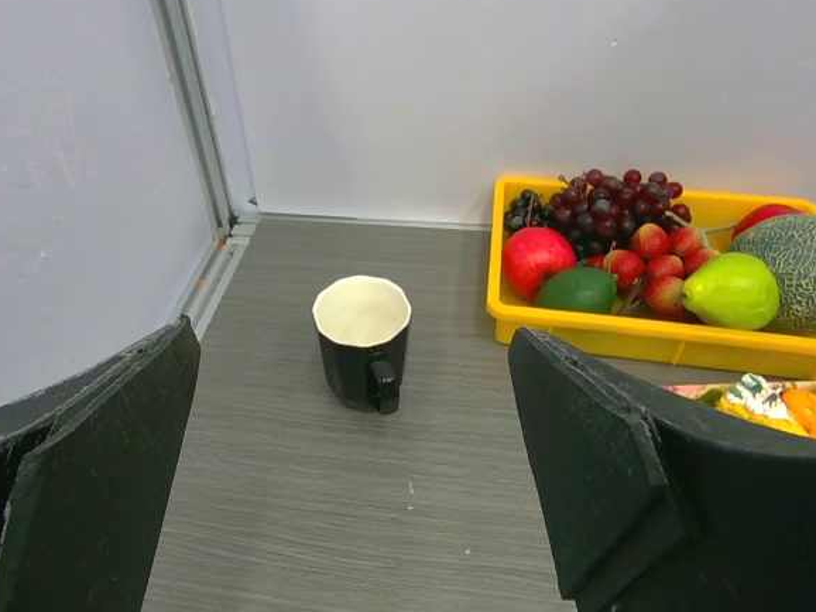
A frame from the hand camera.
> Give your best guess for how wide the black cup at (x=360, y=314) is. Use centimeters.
Somewhere near 7.2cm.
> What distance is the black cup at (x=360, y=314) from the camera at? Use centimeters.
I'd say 50.6cm.
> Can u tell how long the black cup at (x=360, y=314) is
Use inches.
around 4.7in
